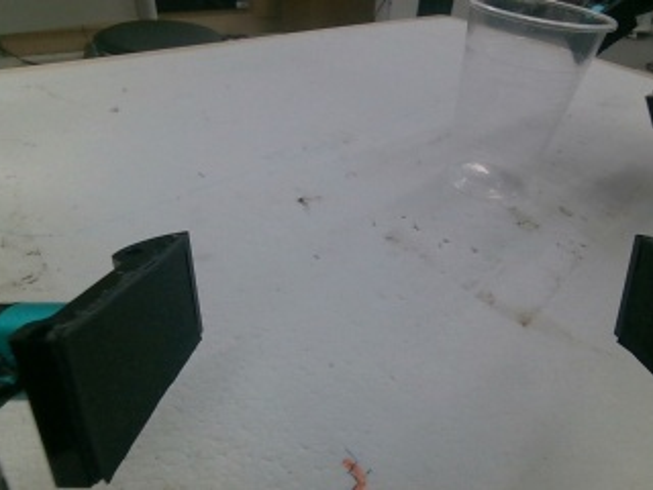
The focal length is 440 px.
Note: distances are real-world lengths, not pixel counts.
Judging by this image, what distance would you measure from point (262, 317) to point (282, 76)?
0.262 meters

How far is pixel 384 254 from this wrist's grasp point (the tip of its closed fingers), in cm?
8.7

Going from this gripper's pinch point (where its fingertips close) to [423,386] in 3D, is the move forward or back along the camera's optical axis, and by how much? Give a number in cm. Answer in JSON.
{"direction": "forward", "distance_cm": 3.4}

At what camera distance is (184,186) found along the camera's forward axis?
0.231 meters

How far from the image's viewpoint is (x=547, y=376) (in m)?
0.151

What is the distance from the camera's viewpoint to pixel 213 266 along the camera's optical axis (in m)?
0.187

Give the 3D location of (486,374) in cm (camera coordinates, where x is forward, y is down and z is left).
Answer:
(15.1, 4.6, -5.6)

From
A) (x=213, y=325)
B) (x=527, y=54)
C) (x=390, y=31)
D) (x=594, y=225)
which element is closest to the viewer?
(x=213, y=325)

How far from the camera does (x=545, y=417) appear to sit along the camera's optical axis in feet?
0.455

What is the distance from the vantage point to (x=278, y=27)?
2745mm

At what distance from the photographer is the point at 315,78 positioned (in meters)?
0.373

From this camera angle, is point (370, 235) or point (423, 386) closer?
point (423, 386)

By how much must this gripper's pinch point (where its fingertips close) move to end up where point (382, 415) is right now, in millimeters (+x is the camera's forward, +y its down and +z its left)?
(26, 46, 2)

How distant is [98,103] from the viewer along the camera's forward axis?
30.3cm

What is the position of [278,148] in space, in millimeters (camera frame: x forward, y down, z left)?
(271, -58, 28)

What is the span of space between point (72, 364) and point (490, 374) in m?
0.132

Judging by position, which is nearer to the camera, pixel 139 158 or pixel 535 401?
pixel 535 401

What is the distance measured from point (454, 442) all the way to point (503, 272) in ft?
0.290

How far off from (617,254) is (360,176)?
14.1cm

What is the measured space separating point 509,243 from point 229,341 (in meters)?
0.138

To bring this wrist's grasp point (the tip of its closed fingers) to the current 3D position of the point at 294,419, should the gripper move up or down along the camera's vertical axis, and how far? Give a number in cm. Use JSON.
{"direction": "down", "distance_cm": 4.6}

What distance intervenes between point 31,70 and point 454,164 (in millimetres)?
306

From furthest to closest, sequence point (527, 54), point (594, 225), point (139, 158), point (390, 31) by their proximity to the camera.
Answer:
point (390, 31) → point (139, 158) → point (594, 225) → point (527, 54)

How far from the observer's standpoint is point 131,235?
20.0cm

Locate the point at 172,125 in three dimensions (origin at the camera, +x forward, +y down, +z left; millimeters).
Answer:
(285, -74, 95)

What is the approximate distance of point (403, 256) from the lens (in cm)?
19.8

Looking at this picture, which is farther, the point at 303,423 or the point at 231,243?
the point at 231,243
